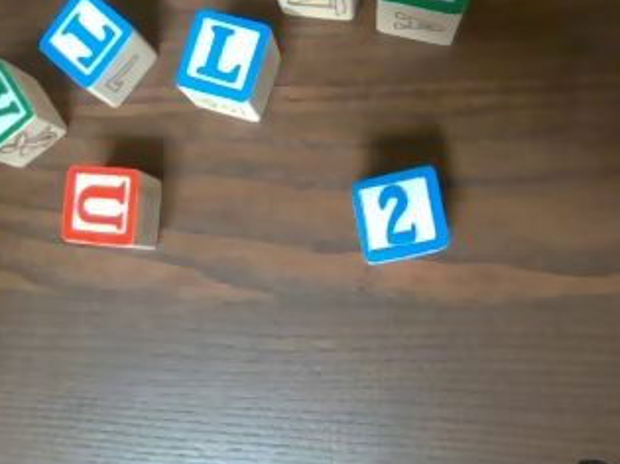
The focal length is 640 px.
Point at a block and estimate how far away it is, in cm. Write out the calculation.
Pixel: (93, 46)
Endpoints: (59, 15), (137, 82)
Span in pixels = √((137 − 59)² + (82 − 15)²) = 103 px
True span ≈ 3.9 cm
Depth = focal length × true span ÷ span in pixels = 640 × 3.9 ÷ 103 = 24.2 cm
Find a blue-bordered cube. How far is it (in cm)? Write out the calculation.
Pixel: (404, 229)
Endpoints: (392, 175), (409, 258)
Span in pixels = √((409 − 392)² + (258 − 175)²) = 85 px
True span ≈ 3.0 cm
Depth = focal length × true span ÷ span in pixels = 640 × 3.0 ÷ 85 = 22.6 cm
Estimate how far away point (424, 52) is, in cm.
25.0
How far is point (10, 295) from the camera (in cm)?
29.3
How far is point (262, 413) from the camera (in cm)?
27.0
